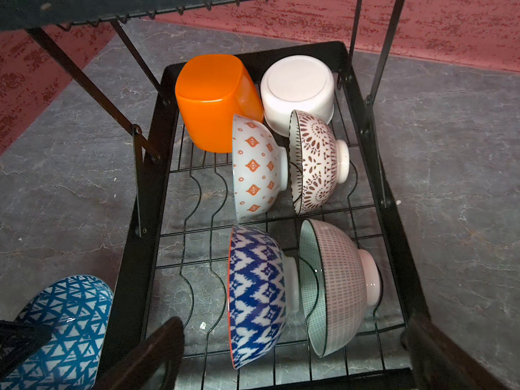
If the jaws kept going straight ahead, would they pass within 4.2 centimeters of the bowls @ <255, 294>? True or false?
False.
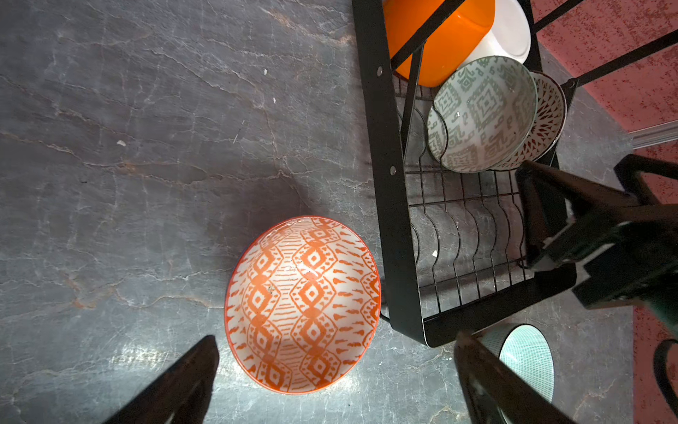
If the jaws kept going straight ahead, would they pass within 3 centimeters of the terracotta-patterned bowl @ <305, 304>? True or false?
False.
